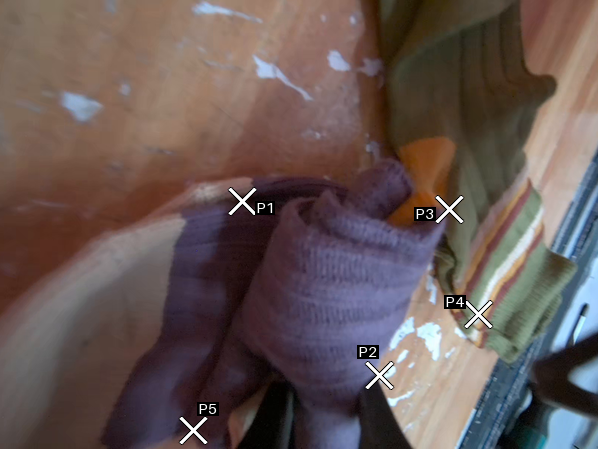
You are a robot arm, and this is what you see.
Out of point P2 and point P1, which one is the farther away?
point P2
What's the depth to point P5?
0.091 metres
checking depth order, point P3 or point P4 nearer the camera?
point P3
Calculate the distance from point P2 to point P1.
0.129 metres
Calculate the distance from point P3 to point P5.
0.128 metres
